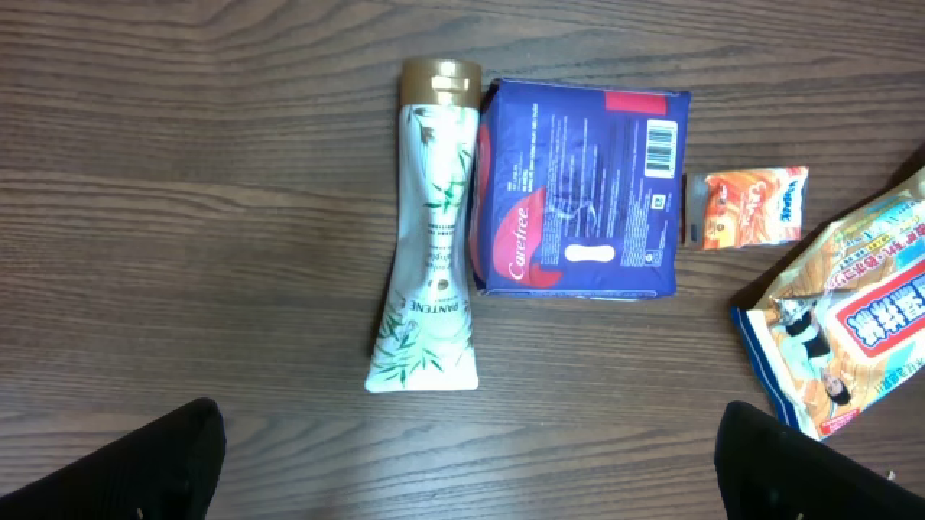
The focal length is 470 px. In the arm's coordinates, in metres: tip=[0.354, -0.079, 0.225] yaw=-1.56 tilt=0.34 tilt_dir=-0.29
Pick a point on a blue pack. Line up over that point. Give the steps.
Blue pack: pixel (575, 200)
Where the gripper would land: (428, 277)
Gap right in the image ~ 0.083 m
Gap up in the image ~ 0.047 m
Image right, in the arm's axes = (cos(yaw), sin(yaw)) = (cos(-1.56), sin(-1.56)) = (0.011, -1.000)
Image up, in the arm's axes = (-sin(yaw), cos(yaw)) = (1.000, 0.011)
Move = gap right * image right + gap up * image up = 0.083 * (0.011, -1.000) + 0.047 * (1.000, 0.011) = (0.048, -0.082) m
Goal = tip + move = (0.354, -0.079) + (0.048, -0.082) = (0.402, -0.161) m
Distance to move = sqrt(0.048**2 + (-0.082)**2) = 0.095 m
Lined up already (within 0.02 m)? 0.095 >= 0.02, so no
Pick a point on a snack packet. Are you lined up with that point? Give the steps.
Snack packet: pixel (743, 208)
Where the gripper would land: (428, 277)
Gap right in the image ~ 0.207 m
Gap up in the image ~ 0.044 m
Image right, in the arm's axes = (cos(yaw), sin(yaw)) = (cos(-1.56), sin(-1.56)) = (0.011, -1.000)
Image up, in the arm's axes = (-sin(yaw), cos(yaw)) = (1.000, 0.011)
Move = gap right * image right + gap up * image up = 0.207 * (0.011, -1.000) + 0.044 * (1.000, 0.011) = (0.046, -0.207) m
Goal = tip + move = (0.354, -0.079) + (0.046, -0.207) = (0.400, -0.286) m
Distance to move = sqrt(0.046**2 + (-0.207)**2) = 0.212 m
Lined up (within 0.02 m)? 0.212 >= 0.02, so no
